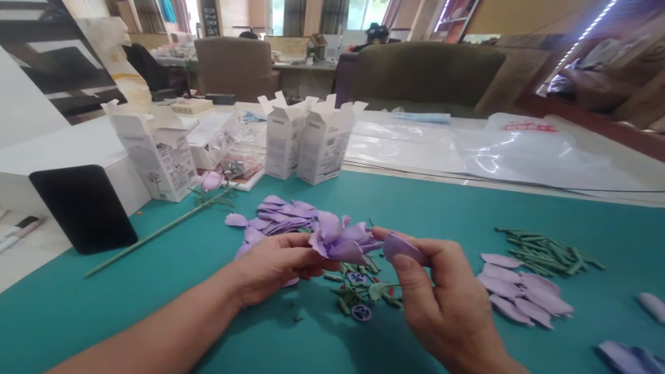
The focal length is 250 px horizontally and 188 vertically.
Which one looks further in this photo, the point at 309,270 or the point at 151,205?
the point at 151,205

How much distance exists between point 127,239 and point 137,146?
0.195 m

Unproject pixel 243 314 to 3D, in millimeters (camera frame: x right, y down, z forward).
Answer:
(-104, 200, 276)

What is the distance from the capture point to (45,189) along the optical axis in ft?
0.845

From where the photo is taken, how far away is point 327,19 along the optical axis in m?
5.264

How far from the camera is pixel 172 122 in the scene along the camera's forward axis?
39.6 cm

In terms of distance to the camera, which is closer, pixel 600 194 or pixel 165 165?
pixel 165 165

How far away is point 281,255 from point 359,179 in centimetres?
41.3

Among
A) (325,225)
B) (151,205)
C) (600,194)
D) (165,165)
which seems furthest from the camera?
(600,194)

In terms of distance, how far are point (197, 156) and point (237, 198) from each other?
0.508ft

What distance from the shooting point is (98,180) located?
28.8cm

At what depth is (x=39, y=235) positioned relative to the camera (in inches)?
12.82

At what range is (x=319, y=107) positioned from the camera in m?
0.480

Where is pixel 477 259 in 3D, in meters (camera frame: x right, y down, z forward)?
(0.215, 0.149, 0.435)

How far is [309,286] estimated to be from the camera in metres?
0.332

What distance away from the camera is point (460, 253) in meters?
0.216

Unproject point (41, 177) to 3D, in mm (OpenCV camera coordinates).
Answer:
(-368, -17, 253)

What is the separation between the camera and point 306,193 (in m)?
0.564

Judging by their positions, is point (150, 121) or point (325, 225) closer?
point (325, 225)

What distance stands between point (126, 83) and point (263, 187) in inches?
29.70

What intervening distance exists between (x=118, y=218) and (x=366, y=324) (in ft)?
1.259

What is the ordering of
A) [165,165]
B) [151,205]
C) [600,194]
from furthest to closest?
[600,194] → [151,205] → [165,165]

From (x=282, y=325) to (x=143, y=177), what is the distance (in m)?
0.394
